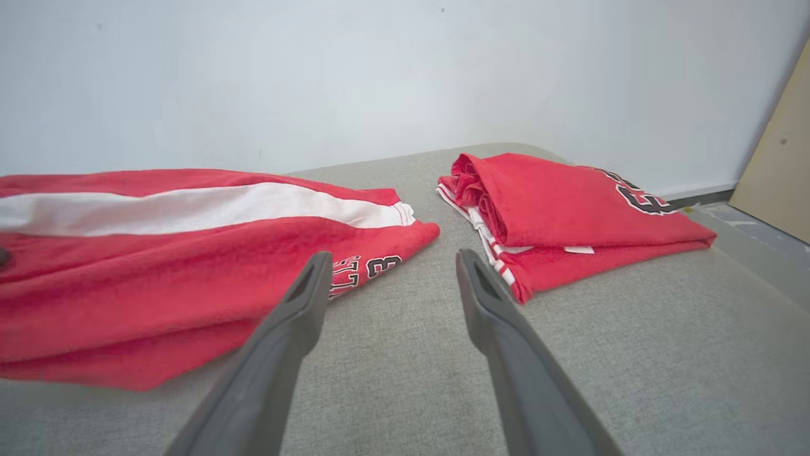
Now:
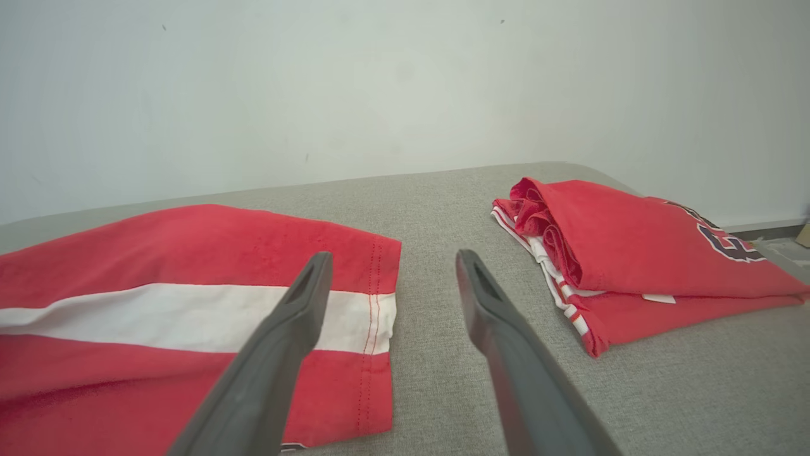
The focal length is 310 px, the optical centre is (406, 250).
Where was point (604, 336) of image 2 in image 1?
[528, 285]
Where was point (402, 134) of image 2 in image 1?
[355, 124]
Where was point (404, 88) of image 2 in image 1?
[353, 78]
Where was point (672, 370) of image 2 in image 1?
[590, 309]
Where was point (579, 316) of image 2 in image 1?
[507, 269]
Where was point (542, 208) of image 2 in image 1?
[476, 179]
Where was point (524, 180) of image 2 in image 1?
[461, 156]
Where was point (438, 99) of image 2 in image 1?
[387, 88]
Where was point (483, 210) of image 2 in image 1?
[430, 188]
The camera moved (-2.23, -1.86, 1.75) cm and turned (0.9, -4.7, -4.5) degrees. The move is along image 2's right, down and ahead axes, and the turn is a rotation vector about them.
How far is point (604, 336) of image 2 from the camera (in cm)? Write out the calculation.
In image 1: (528, 285)
Lens distortion: small
With the camera's turn undone = (528, 285) rotated by (-0.9, 4.7, 4.5) degrees = (555, 302)
Disparity in x = 555 - 604 = -49 px
Pixels from centre = 555 - 406 = 149 px
Depth = (focal length · move right - pixels from centre · move ahead) / disparity = (310 · (-2.23) - 149 · 1.75) / (-49) = (-691.3 - 260.75) / (-49) = -952.05 / (-49) = 19.4 cm
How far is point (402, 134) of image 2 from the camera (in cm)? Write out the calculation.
In image 1: (355, 124)
Lens distortion: small
With the camera's turn undone = (355, 124) rotated by (-0.9, 4.7, 4.5) degrees = (391, 128)
Disparity in x = 391 - 402 = -11 px
Pixels from centre = 391 - 406 = -15 px
Depth = (focal length · move right - pixels from centre · move ahead) / disparity = (310 · (-2.23) - (-15) · 1.75) / (-11) = (-691.3 - (-26.25)) / (-11) = -665.05 / (-11) = 60.5 cm
